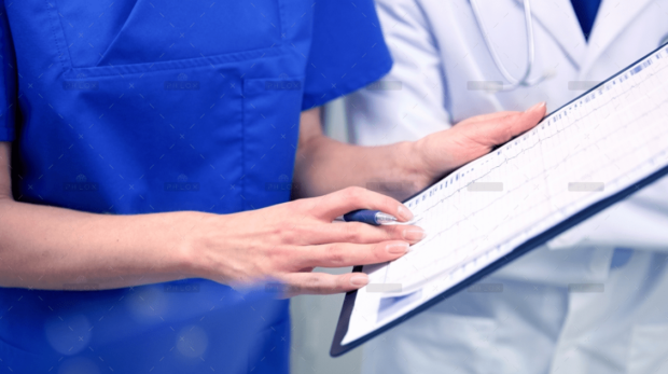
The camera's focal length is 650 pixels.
What's the distance from my viewpoint to the ballpoint pen? (Unit: mm) A rough figure will do. Format: JSON
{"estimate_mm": 586}
Less than 900mm from the camera: is that where pixel x=244, y=11 is? Format: JSON
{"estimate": true}
Pixel x=197, y=100 to the ballpoint pen located at x=370, y=217, how far? (Unit: mm) A rough figure will do. Format: JSON
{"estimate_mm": 238}
Check whether the distance from the camera to pixel x=197, y=100 exceeds 500mm. Format: JSON
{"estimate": true}
